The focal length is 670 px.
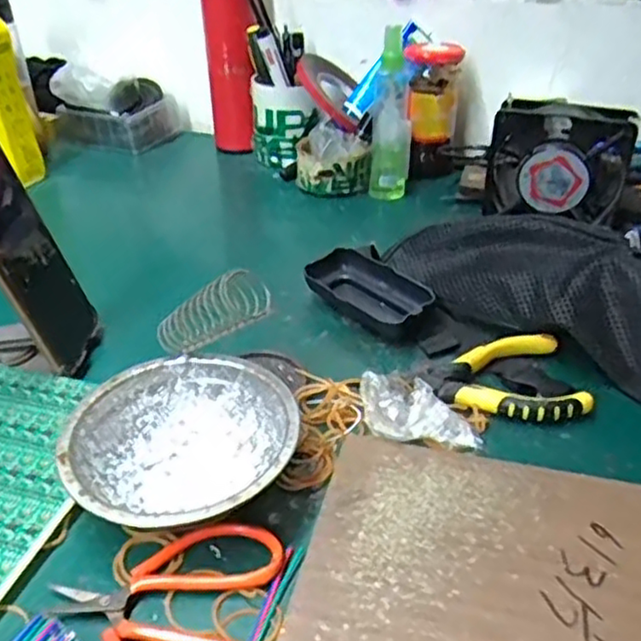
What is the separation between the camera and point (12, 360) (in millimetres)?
483

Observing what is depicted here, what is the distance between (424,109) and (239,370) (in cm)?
43.5

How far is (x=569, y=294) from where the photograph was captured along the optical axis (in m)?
0.46

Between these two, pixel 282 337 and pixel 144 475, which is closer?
pixel 144 475

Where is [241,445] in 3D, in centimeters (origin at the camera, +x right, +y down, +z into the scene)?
(-4.8, 7.6, 40.8)

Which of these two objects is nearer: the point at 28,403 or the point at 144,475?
the point at 144,475

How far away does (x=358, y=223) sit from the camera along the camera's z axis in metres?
0.75

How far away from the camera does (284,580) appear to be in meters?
0.33

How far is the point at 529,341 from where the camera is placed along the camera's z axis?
478 mm

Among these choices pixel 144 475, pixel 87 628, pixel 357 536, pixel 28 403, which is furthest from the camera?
pixel 28 403

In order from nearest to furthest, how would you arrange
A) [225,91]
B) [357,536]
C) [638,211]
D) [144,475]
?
[357,536]
[144,475]
[638,211]
[225,91]

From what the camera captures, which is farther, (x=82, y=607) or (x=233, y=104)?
(x=233, y=104)

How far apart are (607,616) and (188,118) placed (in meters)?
0.79

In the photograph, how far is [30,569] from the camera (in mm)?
343

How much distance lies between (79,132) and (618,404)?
0.72 meters

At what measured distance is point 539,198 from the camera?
61.4 centimetres

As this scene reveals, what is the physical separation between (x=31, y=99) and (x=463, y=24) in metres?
0.52

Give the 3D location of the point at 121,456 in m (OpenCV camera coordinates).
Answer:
(-0.118, 0.080, 0.398)

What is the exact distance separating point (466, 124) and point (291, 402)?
51.1 centimetres

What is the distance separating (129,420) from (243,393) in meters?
0.07

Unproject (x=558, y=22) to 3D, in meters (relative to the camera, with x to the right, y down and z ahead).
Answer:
(0.254, -0.317, 0.716)

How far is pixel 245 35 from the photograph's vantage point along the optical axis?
740mm

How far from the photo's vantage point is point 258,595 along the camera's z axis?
330 millimetres
